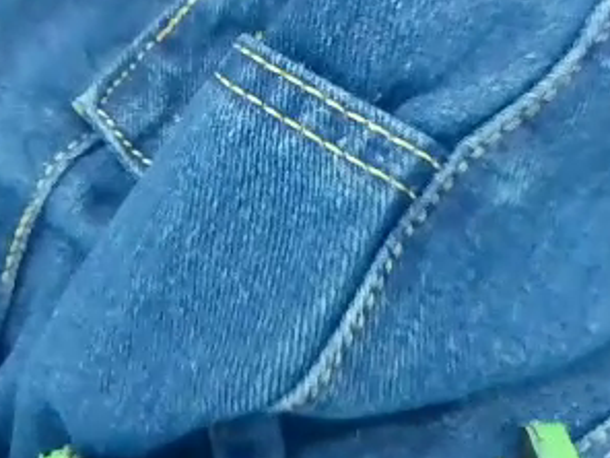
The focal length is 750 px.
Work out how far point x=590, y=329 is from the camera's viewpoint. Somewhere near 13.4 cm.
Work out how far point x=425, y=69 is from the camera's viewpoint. Somewhere near 11.7 cm.
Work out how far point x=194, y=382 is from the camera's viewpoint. Somewhere near 12.6 cm.
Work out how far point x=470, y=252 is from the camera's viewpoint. Somewhere near 12.5 cm.
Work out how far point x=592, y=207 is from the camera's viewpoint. Somewhere near 12.8 cm.
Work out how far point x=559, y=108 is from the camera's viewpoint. Somewhere near 11.9 cm.
